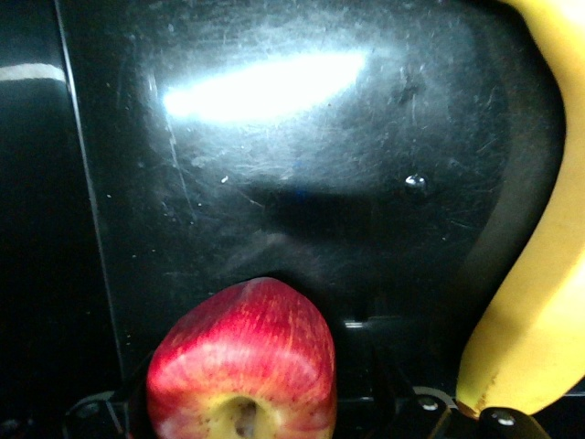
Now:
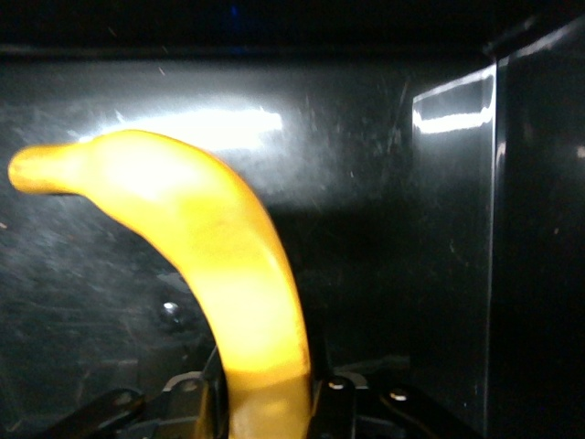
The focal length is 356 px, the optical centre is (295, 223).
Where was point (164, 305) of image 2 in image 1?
[408, 181]
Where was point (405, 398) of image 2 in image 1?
on the gripper
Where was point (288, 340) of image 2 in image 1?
out of view
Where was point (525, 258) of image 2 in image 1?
out of view
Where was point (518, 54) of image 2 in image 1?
out of view
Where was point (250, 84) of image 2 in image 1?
out of view
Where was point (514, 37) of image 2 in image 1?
out of view
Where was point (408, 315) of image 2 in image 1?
out of view
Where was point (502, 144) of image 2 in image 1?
out of view
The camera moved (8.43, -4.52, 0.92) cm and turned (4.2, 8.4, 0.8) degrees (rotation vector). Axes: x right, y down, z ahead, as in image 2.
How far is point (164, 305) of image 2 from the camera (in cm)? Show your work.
Same point in image 1: (408, 181)
Lens distortion: small
With the camera's turn undone = (408, 181) rotated by (-4.2, -8.4, -0.8) degrees = (352, 207)
Parallax in x = 352 − 164 = 188 px
Pixels from centre = 352 − 295 = 57 px
Depth = (focal length × move right − pixels from centre × move ahead) / parallax = (356 × 8.43 − 57 × 0.92) / 188 = (3001.08 − 52.44) / 188 = 2948.64 / 188 = 15.7 cm
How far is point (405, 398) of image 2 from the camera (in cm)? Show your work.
Same point in image 1: it moves with the camera, so can't triangulate
Depth by eye ≈ 10.6 cm
